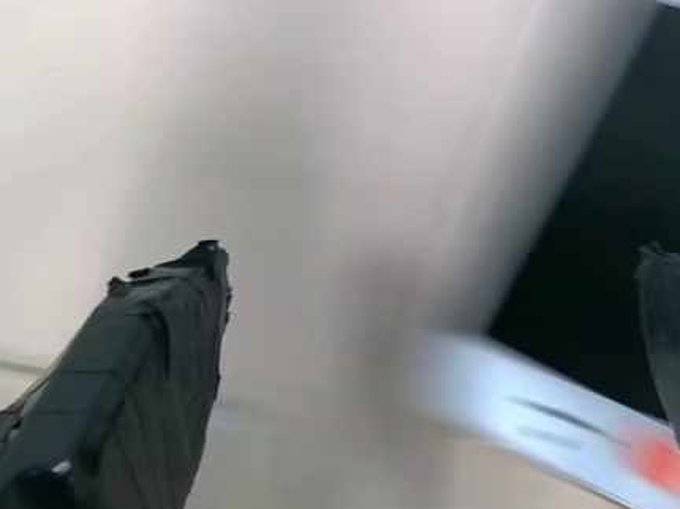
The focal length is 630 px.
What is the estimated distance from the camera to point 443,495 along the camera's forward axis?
127mm

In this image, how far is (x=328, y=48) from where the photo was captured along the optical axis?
0.551 ft

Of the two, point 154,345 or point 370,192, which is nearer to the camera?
point 154,345

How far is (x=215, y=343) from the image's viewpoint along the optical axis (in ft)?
0.314

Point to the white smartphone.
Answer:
(646, 245)

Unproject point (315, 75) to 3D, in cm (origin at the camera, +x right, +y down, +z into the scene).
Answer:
(-0.7, -4.8, 16.7)

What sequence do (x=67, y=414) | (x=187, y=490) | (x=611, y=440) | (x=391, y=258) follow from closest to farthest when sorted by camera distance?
(x=67, y=414) < (x=187, y=490) < (x=611, y=440) < (x=391, y=258)

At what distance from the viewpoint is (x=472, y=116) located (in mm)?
148

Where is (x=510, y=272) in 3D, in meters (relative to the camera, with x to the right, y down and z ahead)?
(0.037, 0.004, 0.135)

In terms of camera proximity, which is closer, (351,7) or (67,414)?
(67,414)

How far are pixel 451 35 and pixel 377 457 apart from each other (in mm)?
104

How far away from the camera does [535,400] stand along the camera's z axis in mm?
126

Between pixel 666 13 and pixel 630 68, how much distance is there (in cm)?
1.6

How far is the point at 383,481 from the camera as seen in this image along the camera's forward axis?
13.0 centimetres

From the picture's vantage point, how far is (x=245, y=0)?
0.181 meters

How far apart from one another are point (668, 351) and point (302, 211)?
92mm

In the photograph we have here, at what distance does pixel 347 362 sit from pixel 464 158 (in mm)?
55

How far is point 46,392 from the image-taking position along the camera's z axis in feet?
0.206
